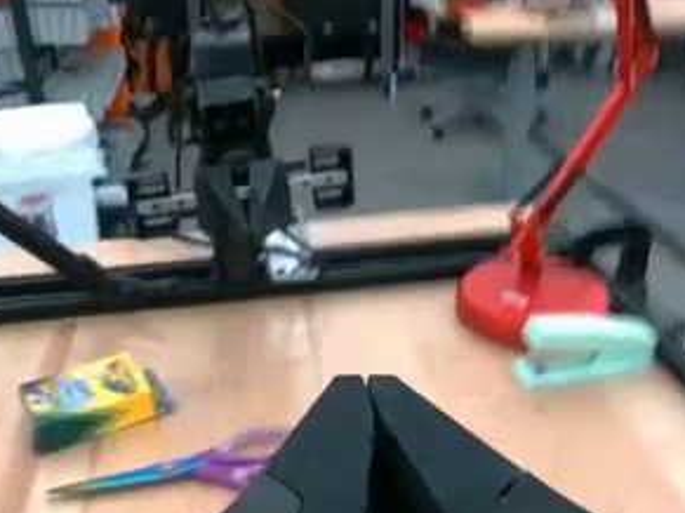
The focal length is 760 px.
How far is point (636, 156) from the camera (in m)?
3.362
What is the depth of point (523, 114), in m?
2.915
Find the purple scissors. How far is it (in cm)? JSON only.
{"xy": [224, 467], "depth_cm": 57.9}
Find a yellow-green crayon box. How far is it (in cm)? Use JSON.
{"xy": [104, 396], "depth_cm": 63.2}
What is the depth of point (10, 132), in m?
2.196
